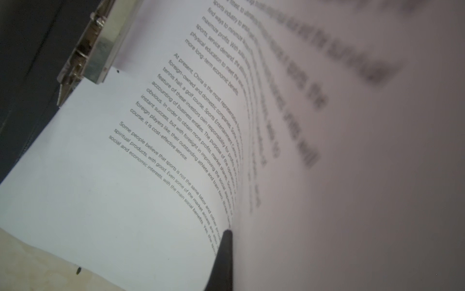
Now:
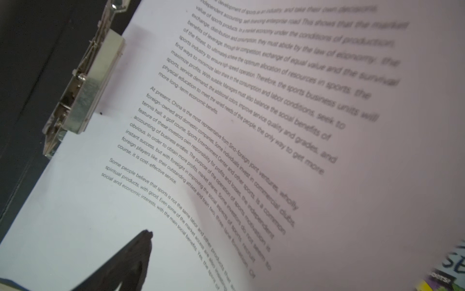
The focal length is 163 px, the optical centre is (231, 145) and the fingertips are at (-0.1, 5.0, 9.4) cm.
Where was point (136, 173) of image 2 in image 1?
[146, 142]
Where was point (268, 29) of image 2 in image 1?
out of view
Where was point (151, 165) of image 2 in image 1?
[162, 136]
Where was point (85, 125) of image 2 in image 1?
[104, 75]
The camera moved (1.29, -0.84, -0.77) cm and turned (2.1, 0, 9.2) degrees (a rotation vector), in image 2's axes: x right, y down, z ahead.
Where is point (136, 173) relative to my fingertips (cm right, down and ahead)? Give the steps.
Match in image 1: (146, 142)
Lens distortion: small
With the camera's turn undone = (146, 142) rotated by (-2.1, 0, -9.2) degrees = (147, 162)
Shift in x = 147 - 136 = 11 px
Pixels from centre = 147 - 231 = -84 px
Depth = (focal length * move right - pixels from centre * move ahead) / shift = (163 * 1.29 - (-84) * (-0.77)) / 11 = (210.27 - 64.68) / 11 = 145.59 / 11 = 13.2 cm
Right of the camera ≈ -7.6 cm
Down from the camera ≈ 2.1 cm
From the fingertips = (right, down, depth) - fingertips = (-7.6, 2.1, 13.2) - (-0.1, 5.0, 9.4) = (-7.5, -2.9, 3.8) cm
Between the fingers? no
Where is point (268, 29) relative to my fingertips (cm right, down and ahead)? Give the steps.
Match in image 1: out of view, so can't triangulate
Depth ≈ 11.3 cm
Right of the camera ≈ 2.6 cm
Down from the camera ≈ -7.6 cm
From the fingertips = (right, down, depth) - fingertips = (2.6, -7.6, 11.3) - (-0.1, 5.0, 9.4) = (2.7, -12.6, 1.9) cm
Between the fingers? no
